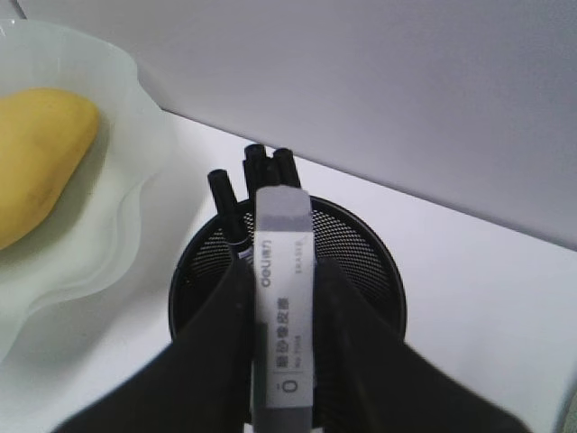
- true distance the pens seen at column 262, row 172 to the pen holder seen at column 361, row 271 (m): 0.066
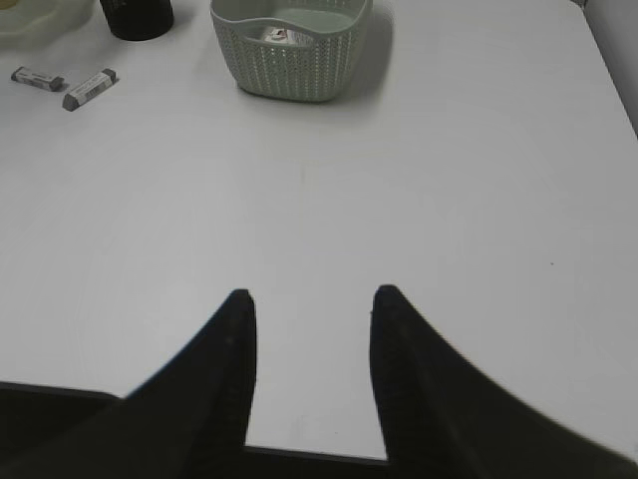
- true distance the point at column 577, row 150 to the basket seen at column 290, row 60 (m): 0.285
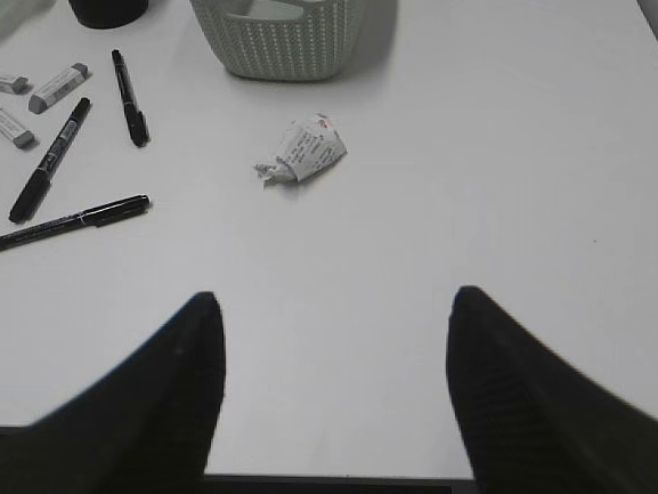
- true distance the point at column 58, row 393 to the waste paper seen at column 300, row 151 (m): 0.227
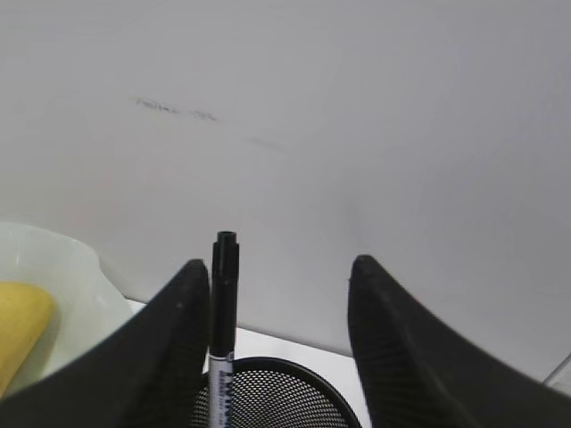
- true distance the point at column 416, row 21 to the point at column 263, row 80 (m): 0.073
